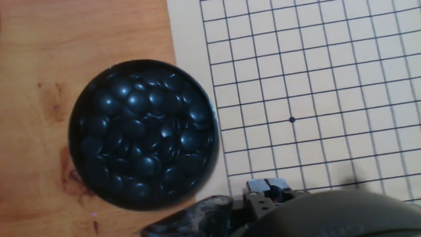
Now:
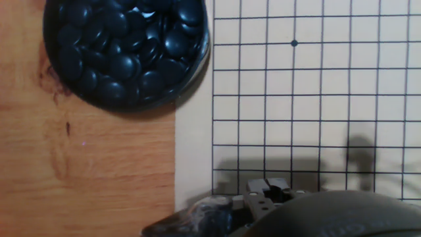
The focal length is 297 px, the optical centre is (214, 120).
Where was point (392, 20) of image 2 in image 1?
[372, 87]
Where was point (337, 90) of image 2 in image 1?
[340, 156]
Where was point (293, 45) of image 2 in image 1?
[292, 122]
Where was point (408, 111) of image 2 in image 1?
[405, 166]
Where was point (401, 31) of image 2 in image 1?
[383, 97]
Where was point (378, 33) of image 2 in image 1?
[364, 101]
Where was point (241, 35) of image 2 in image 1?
[243, 119]
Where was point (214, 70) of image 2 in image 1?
[224, 152]
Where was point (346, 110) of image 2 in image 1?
[350, 172]
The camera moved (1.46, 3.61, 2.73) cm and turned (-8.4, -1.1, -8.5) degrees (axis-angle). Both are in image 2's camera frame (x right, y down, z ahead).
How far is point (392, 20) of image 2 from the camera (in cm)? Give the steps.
Same point in image 1: (372, 87)
Lens distortion: small
Corrected for the turn = (372, 87) rotated by (8.4, 1.1, 8.5) degrees = (389, 67)
Disparity in y = 67 - 20 = 47 px
Pixels from centre = 67 - 120 = -53 px
Depth = (focal length × move down - pixels from centre × move ahead) / disparity = (297 × 3.61 - (-53) × 2.73) / 47 = (1072.17 - (-144.69)) / 47 = 1216.86 / 47 = 25.9 cm
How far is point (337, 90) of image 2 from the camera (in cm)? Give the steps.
Same point in image 1: (340, 156)
Lens distortion: small
Corrected for the turn = (340, 156) rotated by (8.4, 1.1, 8.5) degrees = (342, 131)
Disparity in y = 131 - 90 = 41 px
Pixels from centre = 131 - 120 = 11 px
Depth = (focal length × move down - pixels from centre × move ahead) / disparity = (297 × 3.61 - 11 × 2.73) / 41 = (1072.17 - 30.03) / 41 = 1042.14 / 41 = 25.4 cm
